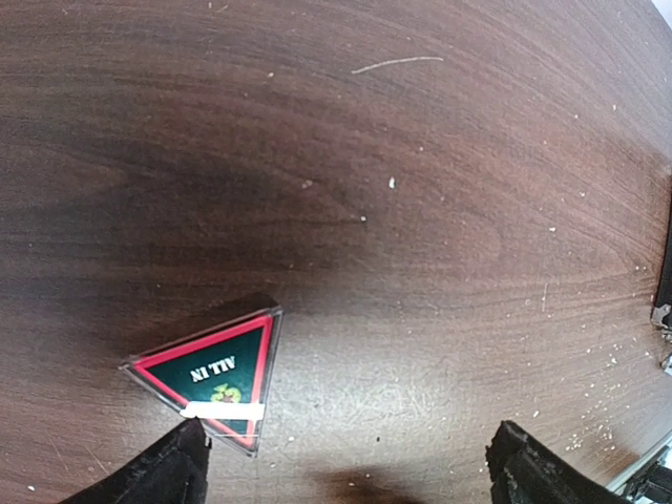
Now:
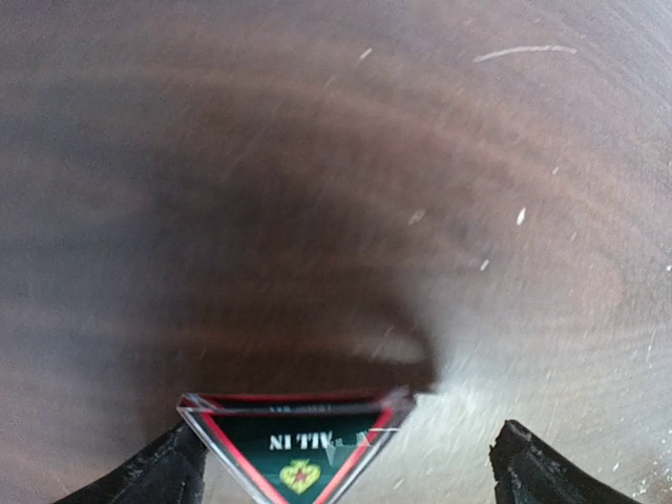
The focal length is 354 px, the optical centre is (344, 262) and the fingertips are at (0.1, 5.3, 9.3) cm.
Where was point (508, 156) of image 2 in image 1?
[379, 140]
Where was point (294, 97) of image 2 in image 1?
[221, 106]
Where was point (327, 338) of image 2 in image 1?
[246, 269]
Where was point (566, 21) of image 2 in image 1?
[436, 36]
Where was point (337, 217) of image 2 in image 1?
[250, 185]
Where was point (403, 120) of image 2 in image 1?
[297, 118]
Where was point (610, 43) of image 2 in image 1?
[479, 49]
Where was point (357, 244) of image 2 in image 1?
[265, 202]
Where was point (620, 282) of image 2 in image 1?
[496, 237]
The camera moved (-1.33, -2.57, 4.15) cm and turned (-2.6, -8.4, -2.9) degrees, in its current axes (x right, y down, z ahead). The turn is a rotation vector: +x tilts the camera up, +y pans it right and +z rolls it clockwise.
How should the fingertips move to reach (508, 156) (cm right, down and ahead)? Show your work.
In image 1: (379, 140)
Lens distortion: too large to triangulate
Estimated depth ≈ 10.4 cm
Right of the camera ≈ 5.4 cm
Down from the camera ≈ -3.5 cm
Offset = (right, down, depth) - fingertips = (5.4, -3.5, 10.4) - (0.1, 5.3, 9.3) = (5.3, -8.8, 1.1) cm
Between the fingers? no
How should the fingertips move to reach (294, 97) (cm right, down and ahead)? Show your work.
In image 1: (221, 106)
Lens distortion: too large to triangulate
Estimated depth ≈ 8.7 cm
Right of the camera ≈ -1.3 cm
Down from the camera ≈ -4.4 cm
Offset = (right, down, depth) - fingertips = (-1.3, -4.4, 8.7) - (0.1, 5.3, 9.3) = (-1.4, -9.7, -0.6) cm
Between the fingers? no
